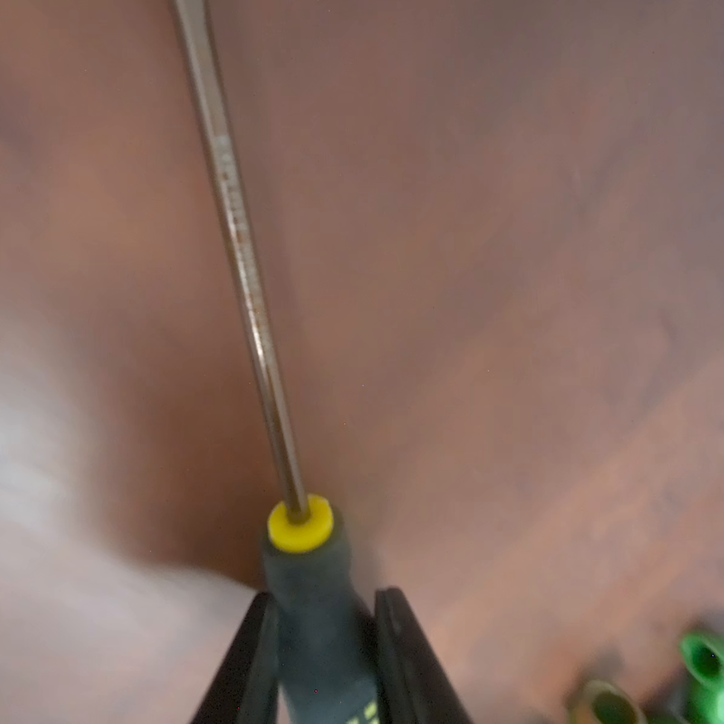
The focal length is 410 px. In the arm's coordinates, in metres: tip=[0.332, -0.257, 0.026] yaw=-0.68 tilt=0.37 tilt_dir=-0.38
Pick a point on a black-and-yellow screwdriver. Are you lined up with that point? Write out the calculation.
Black-and-yellow screwdriver: pixel (329, 677)
Where the gripper would land: (332, 598)
Offset right in the image ~ -0.006 m
Offset up in the image ~ -0.005 m
Image right, in the arm's axes = (cos(yaw), sin(yaw)) = (cos(-0.68), sin(-0.68)) = (0.778, -0.629)
Image up, in the arm's axes = (-sin(yaw), cos(yaw)) = (0.629, 0.778)
Move = offset right * image right + offset up * image up = -0.006 * (0.778, -0.629) + (-0.005) * (0.629, 0.778) = (-0.008, 0.000) m
Target = tip + move = (0.332, -0.257) + (-0.008, 0.000) = (0.324, -0.257) m
Distance to move = sqrt((-0.008)**2 + 0.000**2) = 0.008 m
Lined up (within 0.02 m)? 0.008 < 0.02, so yes
